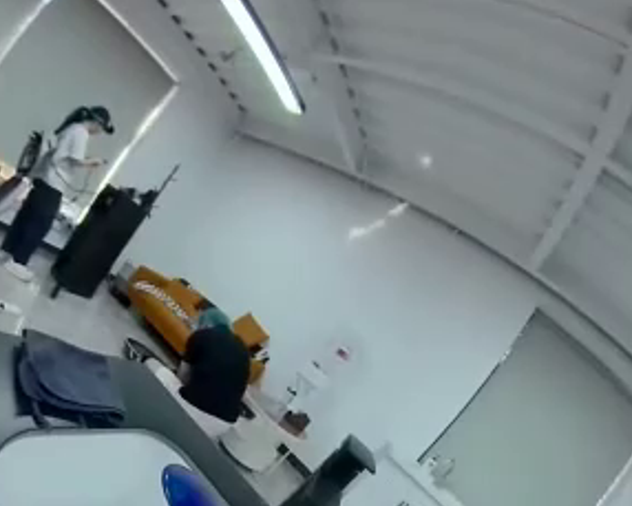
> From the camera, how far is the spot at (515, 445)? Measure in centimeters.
250.7
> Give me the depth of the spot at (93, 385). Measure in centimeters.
35.0
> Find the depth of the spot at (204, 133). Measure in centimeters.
427.1
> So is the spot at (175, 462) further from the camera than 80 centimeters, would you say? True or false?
False
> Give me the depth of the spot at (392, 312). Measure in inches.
123.4
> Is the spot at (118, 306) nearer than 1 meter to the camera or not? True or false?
False
